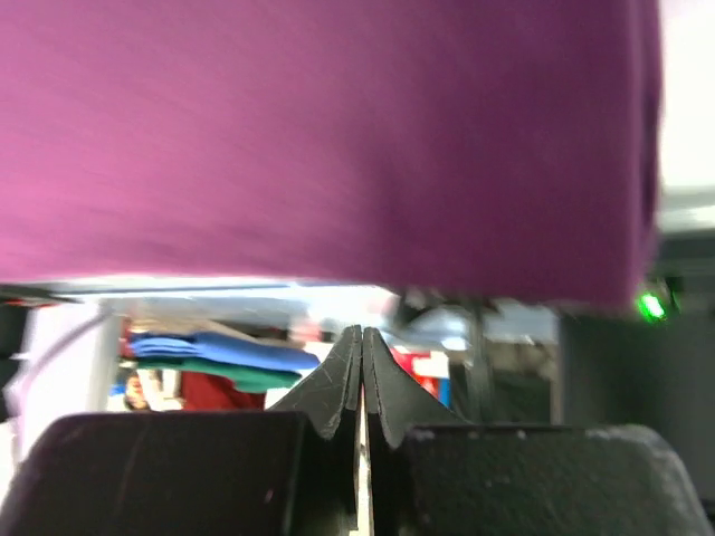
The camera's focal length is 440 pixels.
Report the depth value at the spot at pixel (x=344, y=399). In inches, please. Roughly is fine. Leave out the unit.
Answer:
3
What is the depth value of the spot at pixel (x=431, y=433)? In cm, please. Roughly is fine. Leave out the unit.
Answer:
3
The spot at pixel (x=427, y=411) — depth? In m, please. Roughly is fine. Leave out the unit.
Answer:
0.03
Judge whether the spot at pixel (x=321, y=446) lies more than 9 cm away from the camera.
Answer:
no
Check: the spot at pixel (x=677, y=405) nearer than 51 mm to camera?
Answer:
no
